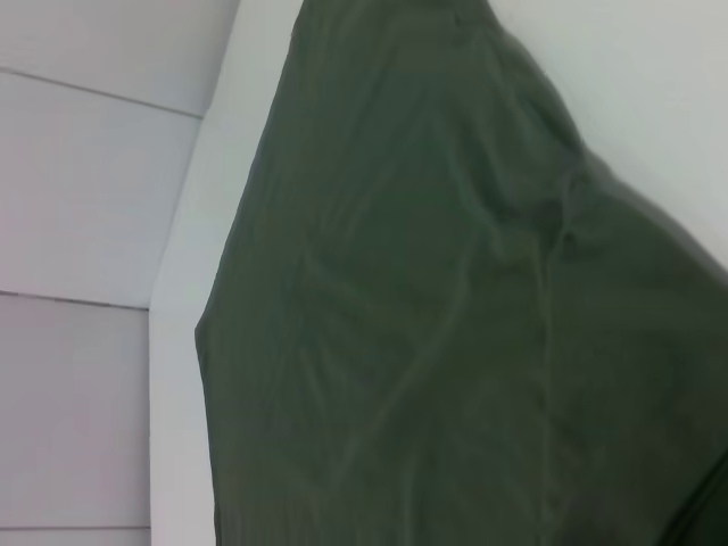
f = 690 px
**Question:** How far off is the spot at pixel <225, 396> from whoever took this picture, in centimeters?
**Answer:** approximately 68.1 cm

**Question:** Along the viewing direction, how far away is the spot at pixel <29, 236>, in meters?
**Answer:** approximately 1.033 m

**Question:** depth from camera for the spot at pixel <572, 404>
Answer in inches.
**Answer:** approximately 9.8 in

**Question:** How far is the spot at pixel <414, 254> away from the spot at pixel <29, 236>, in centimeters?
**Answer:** approximately 85.0 cm

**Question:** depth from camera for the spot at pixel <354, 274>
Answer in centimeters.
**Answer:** approximately 44.0 cm

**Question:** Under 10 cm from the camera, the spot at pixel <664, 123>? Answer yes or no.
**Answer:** no

